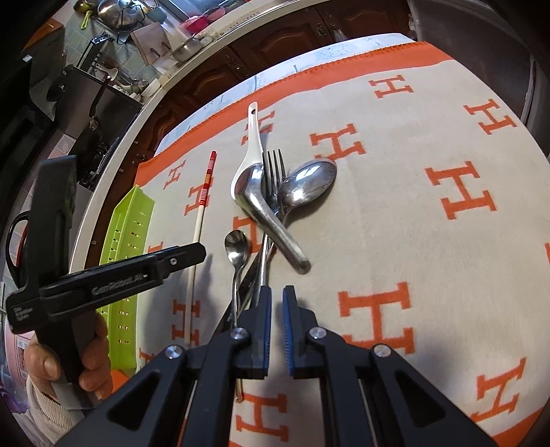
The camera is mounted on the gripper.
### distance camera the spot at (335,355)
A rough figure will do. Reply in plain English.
I'd estimate 0.06 metres.

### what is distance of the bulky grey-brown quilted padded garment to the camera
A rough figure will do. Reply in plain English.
I can't find the bulky grey-brown quilted padded garment in this picture.

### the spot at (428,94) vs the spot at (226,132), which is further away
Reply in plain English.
The farther one is the spot at (226,132).

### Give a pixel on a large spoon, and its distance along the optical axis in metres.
(309,182), 0.16 metres

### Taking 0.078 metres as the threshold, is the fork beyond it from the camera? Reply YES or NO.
YES

